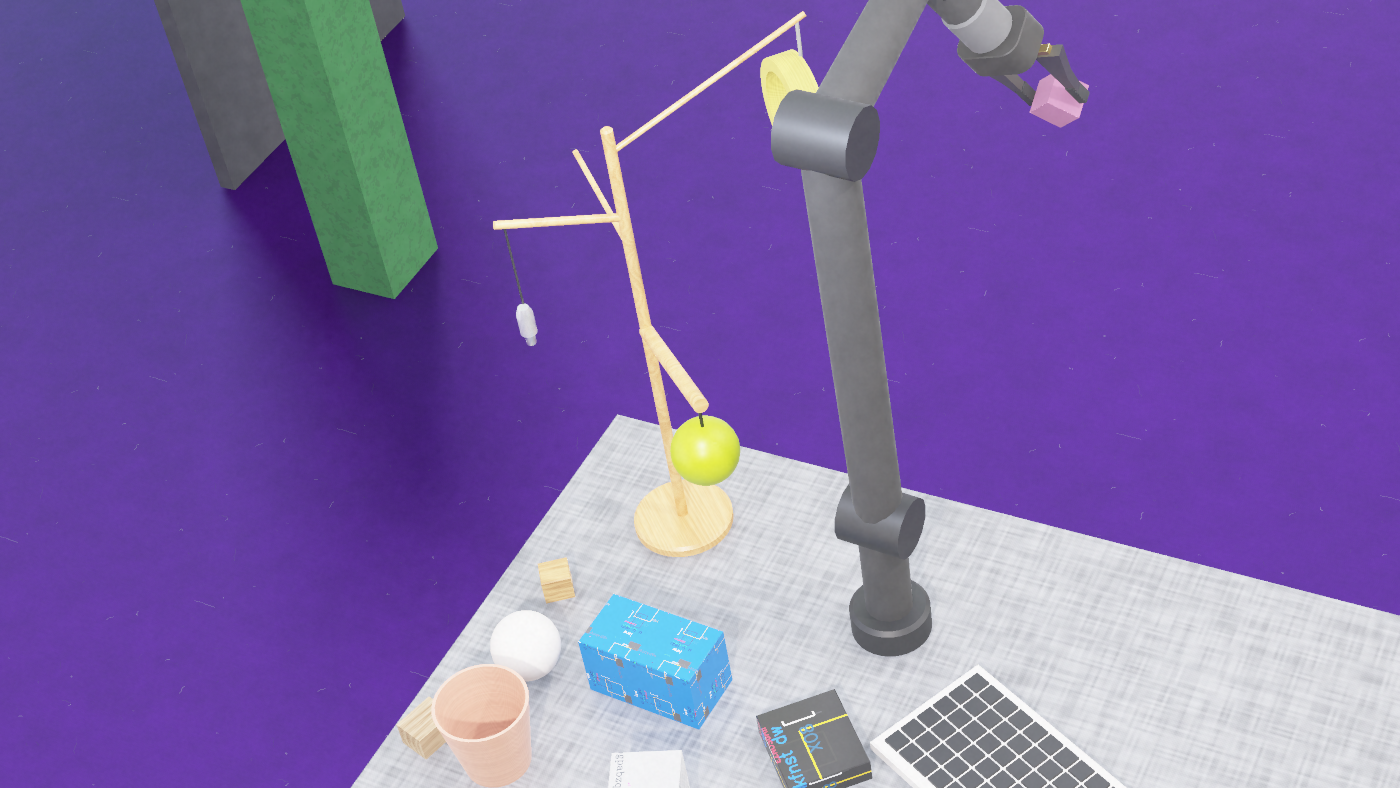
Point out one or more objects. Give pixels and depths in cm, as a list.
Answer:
- box (814, 744): 188.3 cm

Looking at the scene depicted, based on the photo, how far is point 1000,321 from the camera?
11.152 feet

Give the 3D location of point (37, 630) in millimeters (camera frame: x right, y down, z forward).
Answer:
(-991, 354, 3181)

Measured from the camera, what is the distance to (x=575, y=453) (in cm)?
330.7

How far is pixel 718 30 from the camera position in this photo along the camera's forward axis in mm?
4120

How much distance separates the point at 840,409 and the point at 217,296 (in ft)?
7.10

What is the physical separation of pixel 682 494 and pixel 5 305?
2.08 metres

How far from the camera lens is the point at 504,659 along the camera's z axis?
1.98 metres

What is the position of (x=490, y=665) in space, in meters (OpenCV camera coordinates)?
(-0.190, 0.246, 1.923)

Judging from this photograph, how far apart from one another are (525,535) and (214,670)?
0.49 metres

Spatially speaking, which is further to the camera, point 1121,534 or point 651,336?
point 1121,534

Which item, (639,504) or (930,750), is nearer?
(930,750)

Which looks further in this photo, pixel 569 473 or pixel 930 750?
pixel 569 473

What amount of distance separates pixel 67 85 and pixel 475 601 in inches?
69.87

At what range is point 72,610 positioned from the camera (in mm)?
3202

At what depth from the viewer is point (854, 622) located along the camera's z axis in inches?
77.67

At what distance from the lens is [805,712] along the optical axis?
1911 mm

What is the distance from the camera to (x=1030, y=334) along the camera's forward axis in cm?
336.8
